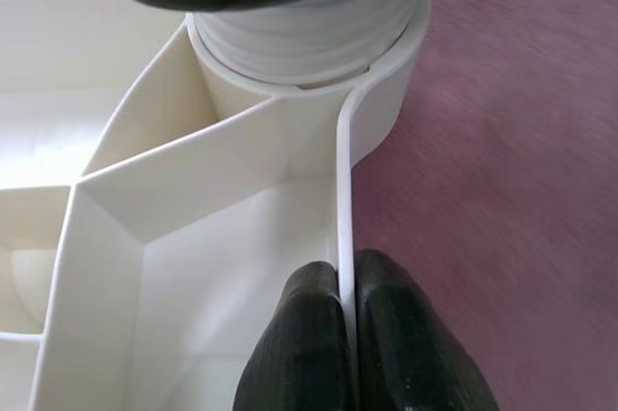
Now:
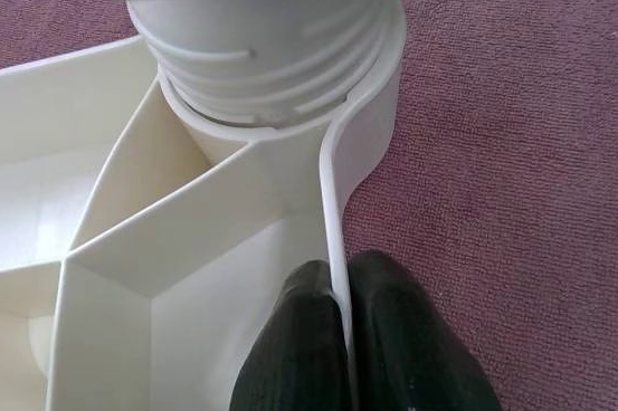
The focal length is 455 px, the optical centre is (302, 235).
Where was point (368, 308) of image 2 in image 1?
on the gripper
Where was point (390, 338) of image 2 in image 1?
on the gripper
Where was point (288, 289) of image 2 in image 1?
on the gripper
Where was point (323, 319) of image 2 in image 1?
on the gripper
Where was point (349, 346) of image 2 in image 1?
on the gripper
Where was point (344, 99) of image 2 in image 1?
moved
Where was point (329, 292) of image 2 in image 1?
on the gripper
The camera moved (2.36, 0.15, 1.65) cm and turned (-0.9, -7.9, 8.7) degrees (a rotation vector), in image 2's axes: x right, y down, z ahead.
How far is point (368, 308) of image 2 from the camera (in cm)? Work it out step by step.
Same point in image 1: it moves with the camera, so can't triangulate
Estimated depth ≈ 7.1 cm
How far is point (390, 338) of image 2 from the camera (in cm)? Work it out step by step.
Same point in image 1: it moves with the camera, so can't triangulate
Estimated depth ≈ 6.5 cm
